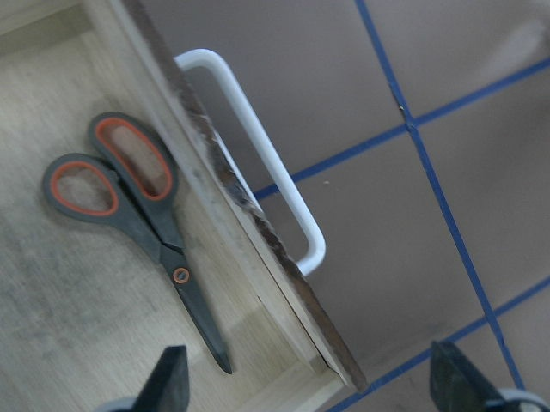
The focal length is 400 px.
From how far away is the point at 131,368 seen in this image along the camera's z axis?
0.27 metres

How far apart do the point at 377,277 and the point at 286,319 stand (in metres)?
0.18

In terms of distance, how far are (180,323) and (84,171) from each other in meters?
0.12

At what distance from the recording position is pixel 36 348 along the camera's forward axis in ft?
0.83

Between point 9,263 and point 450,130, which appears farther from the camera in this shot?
point 450,130

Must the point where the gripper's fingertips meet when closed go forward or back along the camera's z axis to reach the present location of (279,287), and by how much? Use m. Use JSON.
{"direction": "forward", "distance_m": 0.110}

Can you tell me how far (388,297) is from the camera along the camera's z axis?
1.425ft

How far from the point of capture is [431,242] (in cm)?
44.2

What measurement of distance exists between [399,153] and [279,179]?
8.31 inches

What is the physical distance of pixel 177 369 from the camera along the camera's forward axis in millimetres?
130

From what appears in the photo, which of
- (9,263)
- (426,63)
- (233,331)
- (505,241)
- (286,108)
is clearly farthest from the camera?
(505,241)

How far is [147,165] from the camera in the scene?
0.28m

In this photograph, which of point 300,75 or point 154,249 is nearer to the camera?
point 154,249

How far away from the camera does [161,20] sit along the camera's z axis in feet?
1.24

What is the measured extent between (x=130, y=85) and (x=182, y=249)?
120 mm

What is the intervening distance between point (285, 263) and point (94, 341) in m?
0.14

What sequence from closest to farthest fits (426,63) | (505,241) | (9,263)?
(9,263)
(426,63)
(505,241)

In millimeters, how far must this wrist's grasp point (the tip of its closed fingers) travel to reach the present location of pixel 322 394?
121

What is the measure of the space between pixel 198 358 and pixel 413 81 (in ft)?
1.15

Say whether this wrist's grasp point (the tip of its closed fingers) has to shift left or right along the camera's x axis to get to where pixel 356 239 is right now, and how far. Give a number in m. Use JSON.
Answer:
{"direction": "right", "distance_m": 0.073}

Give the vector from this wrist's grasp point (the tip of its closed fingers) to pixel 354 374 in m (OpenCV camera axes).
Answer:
(0.037, 0.048, 0.092)

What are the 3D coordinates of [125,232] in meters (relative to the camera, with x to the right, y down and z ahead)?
(-0.101, 0.017, 0.266)

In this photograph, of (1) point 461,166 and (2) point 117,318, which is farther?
(1) point 461,166

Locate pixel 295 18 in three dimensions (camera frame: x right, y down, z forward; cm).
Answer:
(1.9, -19.2, 40.3)

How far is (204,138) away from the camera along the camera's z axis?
0.732 ft

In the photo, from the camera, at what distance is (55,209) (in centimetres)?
25.8

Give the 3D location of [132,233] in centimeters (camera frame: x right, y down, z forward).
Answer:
(-9.6, 1.8, 26.7)
